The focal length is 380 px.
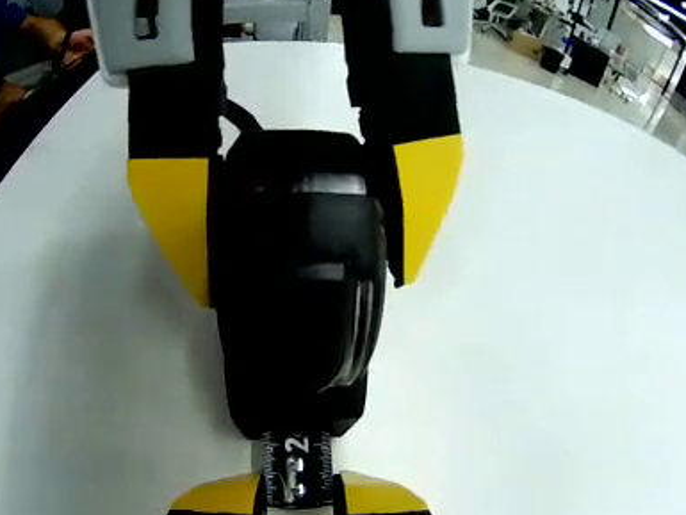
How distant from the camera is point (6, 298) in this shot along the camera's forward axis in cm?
13.9

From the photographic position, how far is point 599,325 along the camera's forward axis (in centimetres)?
19.0

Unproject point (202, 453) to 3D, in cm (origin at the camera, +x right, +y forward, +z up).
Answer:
(-4.9, 11.6, -7.1)

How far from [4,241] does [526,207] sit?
0.348 metres

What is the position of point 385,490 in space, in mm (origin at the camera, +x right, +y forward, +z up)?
(14, 89, -63)

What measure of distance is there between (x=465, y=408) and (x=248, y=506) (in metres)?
0.102

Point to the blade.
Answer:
(298, 469)

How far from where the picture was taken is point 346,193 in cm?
9.5

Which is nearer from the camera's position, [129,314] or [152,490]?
[152,490]

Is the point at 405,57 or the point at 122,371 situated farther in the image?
the point at 122,371

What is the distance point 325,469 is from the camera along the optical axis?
109mm

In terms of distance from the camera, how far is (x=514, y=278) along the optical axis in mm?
200

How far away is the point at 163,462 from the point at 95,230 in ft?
0.440

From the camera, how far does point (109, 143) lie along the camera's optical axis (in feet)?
0.766

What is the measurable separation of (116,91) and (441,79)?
1.103 feet

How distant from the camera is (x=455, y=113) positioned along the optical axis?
95 millimetres

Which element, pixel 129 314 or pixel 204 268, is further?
pixel 129 314

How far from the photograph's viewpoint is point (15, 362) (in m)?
0.119
